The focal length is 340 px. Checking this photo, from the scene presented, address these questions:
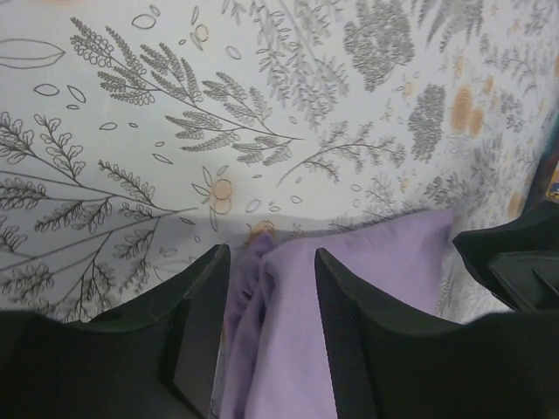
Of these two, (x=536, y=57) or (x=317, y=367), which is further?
(x=536, y=57)

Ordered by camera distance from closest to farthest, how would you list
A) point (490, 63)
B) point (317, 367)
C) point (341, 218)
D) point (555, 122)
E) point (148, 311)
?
1. point (148, 311)
2. point (317, 367)
3. point (341, 218)
4. point (490, 63)
5. point (555, 122)

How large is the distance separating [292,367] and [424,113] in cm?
21.1

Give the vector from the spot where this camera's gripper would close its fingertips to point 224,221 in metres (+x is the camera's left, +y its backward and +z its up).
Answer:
(0.023, -0.020, 0.014)

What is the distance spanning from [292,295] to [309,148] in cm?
8.2

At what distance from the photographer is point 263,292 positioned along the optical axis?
6.31 inches

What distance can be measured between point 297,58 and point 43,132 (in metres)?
0.119

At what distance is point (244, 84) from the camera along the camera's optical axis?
0.516 feet

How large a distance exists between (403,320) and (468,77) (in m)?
0.307

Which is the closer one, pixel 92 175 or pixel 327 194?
pixel 92 175

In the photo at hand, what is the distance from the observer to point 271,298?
15.8 centimetres

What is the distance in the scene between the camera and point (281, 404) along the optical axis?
18.5cm

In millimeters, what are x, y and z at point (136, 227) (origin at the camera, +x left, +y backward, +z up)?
(56, -141, -6)

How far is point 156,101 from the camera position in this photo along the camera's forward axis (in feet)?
0.439

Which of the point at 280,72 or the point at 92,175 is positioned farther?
the point at 280,72

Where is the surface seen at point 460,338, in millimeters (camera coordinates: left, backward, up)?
(-22, -40, -15)

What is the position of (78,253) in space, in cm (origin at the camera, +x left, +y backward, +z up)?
(7.4, -12.9, -1.5)

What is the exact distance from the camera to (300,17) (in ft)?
0.550

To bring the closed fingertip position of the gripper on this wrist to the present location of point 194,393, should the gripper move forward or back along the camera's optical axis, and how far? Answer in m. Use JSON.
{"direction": "back", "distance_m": 0.059}

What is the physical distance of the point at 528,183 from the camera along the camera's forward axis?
1.683 ft

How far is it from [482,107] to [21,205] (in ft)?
1.251

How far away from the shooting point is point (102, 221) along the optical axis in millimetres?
132

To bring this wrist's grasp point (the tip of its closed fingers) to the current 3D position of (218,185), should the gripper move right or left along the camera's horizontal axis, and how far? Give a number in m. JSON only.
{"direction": "left", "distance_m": 0.024}

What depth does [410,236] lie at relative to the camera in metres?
0.259

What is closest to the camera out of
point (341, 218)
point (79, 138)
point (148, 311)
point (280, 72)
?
point (148, 311)

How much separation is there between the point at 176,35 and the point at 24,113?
0.061m

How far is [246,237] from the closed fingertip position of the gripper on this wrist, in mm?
34
